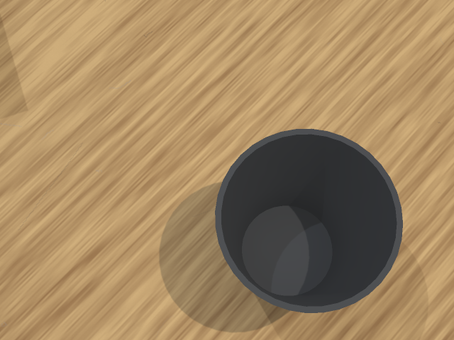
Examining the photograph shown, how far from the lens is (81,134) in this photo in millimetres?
429

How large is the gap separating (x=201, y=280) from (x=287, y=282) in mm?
54

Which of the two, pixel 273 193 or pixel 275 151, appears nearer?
pixel 275 151

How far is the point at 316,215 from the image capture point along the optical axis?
40.9 centimetres

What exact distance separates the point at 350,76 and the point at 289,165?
0.120 meters

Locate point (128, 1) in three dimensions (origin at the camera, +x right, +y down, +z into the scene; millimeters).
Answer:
(-70, -121, 457)

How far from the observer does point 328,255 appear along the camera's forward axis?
0.404 metres

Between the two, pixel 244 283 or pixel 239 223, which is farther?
pixel 239 223

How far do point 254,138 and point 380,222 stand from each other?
128 mm

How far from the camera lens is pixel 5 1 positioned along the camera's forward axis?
456 mm

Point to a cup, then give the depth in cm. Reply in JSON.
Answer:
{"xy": [308, 220], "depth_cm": 41.0}

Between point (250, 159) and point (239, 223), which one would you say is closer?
point (250, 159)

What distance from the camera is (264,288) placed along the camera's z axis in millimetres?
398

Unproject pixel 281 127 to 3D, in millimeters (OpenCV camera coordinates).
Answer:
(37, -29, 432)

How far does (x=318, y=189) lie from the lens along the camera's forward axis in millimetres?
377

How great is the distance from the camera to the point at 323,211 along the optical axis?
1.301ft

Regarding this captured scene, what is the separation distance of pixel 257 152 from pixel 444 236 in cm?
16.3

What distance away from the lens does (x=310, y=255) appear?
1.326 ft
